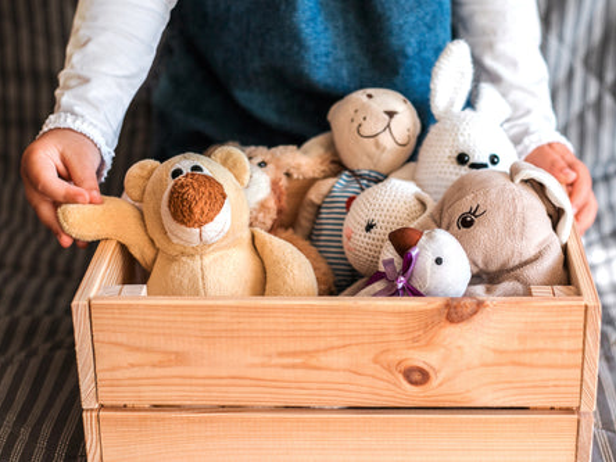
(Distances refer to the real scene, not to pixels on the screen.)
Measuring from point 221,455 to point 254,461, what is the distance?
0.03 metres

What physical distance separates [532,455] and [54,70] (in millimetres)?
873

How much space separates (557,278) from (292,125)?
15.6 inches

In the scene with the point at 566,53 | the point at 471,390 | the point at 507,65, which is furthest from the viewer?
the point at 566,53

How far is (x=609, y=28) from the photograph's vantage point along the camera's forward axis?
1275 mm

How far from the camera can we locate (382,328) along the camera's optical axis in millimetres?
663

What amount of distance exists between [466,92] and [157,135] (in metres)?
0.42

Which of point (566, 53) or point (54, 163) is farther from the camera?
point (566, 53)

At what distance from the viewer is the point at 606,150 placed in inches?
51.7

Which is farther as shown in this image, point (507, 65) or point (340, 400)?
point (507, 65)

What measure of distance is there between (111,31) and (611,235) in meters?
0.70

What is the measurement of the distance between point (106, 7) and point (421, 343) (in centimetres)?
52

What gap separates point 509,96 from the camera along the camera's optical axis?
1.04 meters

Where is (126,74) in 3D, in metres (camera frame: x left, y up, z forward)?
(0.19, 0.16, 0.99)

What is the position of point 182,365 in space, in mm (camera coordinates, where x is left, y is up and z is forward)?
(91, -98, 693)

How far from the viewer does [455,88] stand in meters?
0.91

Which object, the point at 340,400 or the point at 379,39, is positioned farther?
the point at 379,39

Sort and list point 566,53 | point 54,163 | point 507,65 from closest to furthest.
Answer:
point 54,163 < point 507,65 < point 566,53

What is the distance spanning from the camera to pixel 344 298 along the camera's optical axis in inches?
25.9

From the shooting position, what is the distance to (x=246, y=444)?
0.73 m

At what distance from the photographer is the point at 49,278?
1.20 m

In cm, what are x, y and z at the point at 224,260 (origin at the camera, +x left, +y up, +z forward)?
(7, -2, 75)

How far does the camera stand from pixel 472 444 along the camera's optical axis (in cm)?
71
